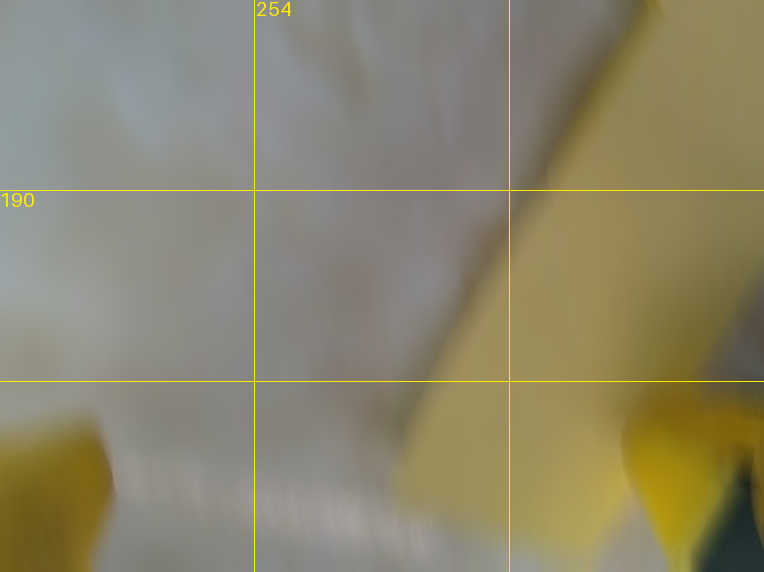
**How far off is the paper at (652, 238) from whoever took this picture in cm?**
20.0

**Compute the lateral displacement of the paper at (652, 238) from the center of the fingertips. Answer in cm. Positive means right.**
6.8

